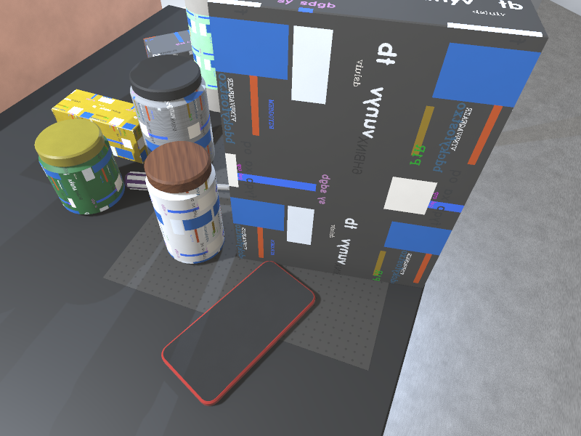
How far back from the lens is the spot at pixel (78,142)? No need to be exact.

47 cm

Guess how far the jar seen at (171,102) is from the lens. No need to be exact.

48 cm

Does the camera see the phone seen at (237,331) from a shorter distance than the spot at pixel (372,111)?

nope

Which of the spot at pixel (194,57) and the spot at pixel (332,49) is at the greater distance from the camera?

the spot at pixel (194,57)

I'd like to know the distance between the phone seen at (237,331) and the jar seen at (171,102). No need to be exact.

27 cm

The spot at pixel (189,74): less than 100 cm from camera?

yep

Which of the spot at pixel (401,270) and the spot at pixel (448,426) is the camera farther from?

the spot at pixel (448,426)

